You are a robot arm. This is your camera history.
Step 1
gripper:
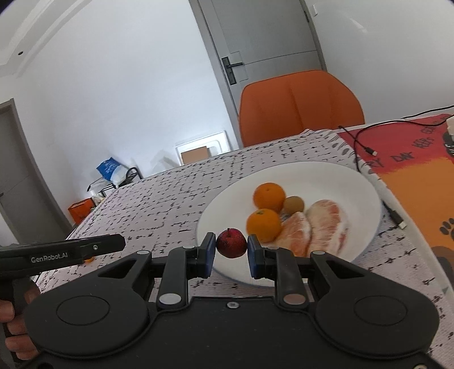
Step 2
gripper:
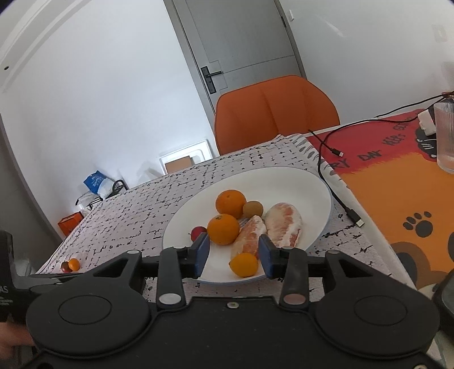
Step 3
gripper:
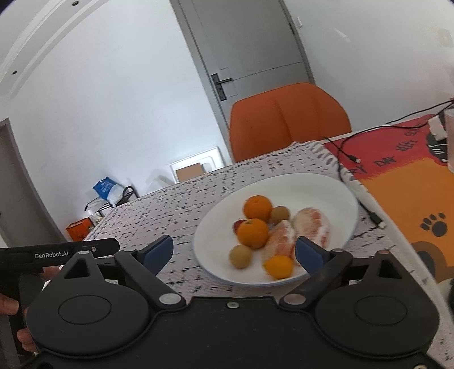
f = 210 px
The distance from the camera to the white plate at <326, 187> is 27.0 centimeters.
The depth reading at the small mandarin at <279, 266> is 19.1 centimeters.
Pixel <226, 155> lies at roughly 182.7 centimeters from the camera.
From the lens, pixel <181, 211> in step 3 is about 42.7 centimeters away.
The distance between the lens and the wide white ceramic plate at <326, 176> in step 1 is 26.4 centimeters.
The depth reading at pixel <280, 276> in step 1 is 7.1 centimeters.
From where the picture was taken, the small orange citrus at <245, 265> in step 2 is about 18.8 centimeters away.
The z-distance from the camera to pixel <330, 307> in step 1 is 4.9 centimeters.
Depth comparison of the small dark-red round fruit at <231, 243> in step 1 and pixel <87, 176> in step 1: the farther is pixel <87, 176> in step 1.
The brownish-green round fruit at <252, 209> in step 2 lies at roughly 26.6 centimeters from the camera.
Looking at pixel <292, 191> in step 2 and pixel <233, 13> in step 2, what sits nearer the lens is pixel <292, 191> in step 2.
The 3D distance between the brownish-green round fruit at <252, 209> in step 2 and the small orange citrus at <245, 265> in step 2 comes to 9.1 centimeters.
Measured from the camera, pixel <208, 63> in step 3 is 148.8 centimeters away.
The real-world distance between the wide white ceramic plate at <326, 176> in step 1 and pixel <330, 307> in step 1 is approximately 24.0 centimeters.
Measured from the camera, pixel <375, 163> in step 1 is 31.0 centimeters away.
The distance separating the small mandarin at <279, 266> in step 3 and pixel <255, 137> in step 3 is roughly 62.8 centimeters.
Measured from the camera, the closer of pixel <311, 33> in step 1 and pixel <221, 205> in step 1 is pixel <221, 205> in step 1.
